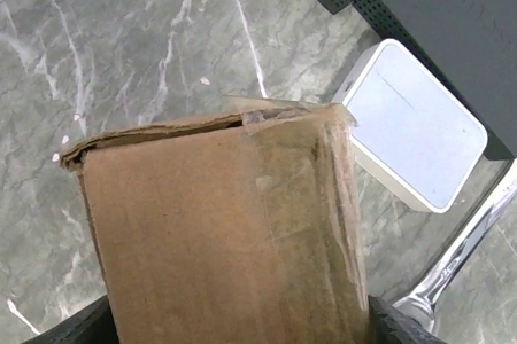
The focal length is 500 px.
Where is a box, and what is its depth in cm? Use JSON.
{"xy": [220, 194], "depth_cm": 10.9}
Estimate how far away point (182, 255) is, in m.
0.109
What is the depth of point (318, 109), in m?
0.114
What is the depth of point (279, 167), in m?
0.111
